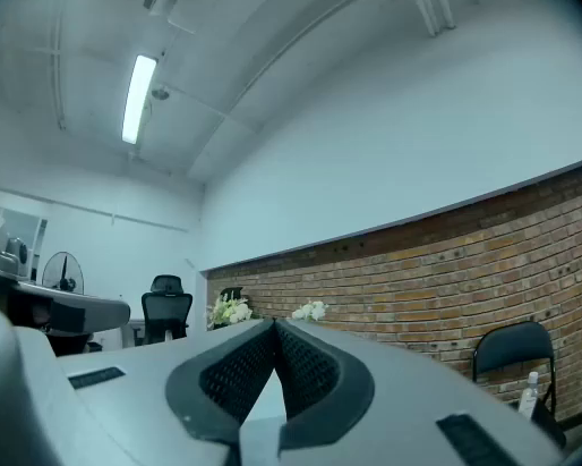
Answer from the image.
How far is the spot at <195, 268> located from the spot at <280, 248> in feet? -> Approx. 6.7 feet.
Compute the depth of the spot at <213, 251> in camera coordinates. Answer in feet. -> Approx. 7.5 feet.
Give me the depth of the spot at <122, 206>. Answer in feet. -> Approx. 6.4 feet.
